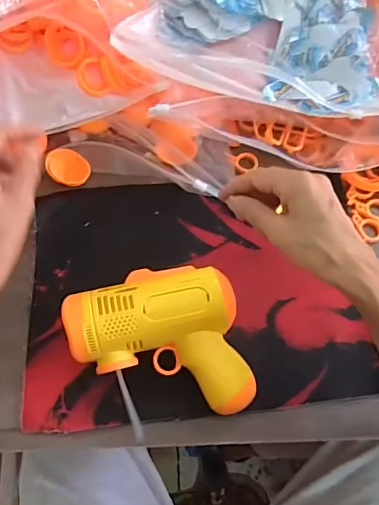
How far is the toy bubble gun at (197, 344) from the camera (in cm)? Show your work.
Edges: (69, 352), (236, 303)
Real size ~ 14.5 cm
Apparent size = sqrt((236 - 69)**2 + (352 - 303)**2) = 174 px
Focal length ~ 450 px
Depth = focal length * real size / apparent size = 450 * 14.5 / 174 = 37.5 cm
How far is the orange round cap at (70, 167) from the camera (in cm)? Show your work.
Edges: (45, 167), (91, 167)
Real size ~ 4.8 cm
Apparent size = 91 - 45 = 46 px
Depth = focal length * real size / apparent size = 450 * 4.8 / 46 = 47.0 cm
